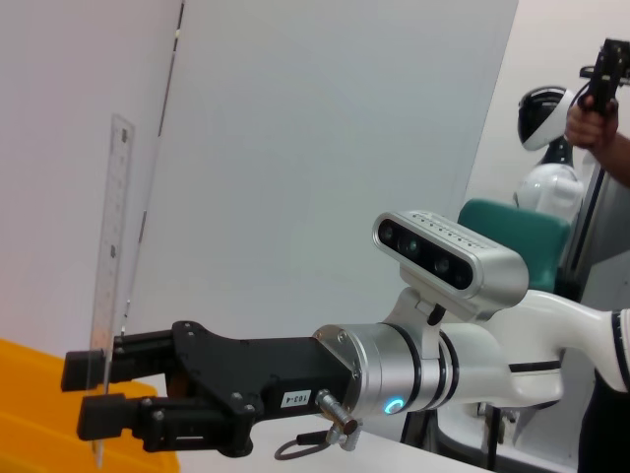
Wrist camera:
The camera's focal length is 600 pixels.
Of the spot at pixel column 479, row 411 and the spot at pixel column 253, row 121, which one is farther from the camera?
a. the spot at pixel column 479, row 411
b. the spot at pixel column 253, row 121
a.
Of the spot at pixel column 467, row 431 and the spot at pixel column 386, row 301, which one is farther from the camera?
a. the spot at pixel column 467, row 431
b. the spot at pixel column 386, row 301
a.
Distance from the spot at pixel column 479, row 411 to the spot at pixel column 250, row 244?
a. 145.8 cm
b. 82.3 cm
a.
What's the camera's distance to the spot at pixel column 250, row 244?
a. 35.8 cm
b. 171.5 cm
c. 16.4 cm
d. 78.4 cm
d.
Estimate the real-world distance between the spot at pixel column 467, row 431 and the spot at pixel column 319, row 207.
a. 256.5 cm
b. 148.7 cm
b.
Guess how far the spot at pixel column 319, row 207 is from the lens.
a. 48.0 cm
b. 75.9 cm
b.
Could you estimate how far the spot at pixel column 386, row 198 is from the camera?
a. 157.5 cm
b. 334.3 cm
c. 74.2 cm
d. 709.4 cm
c.
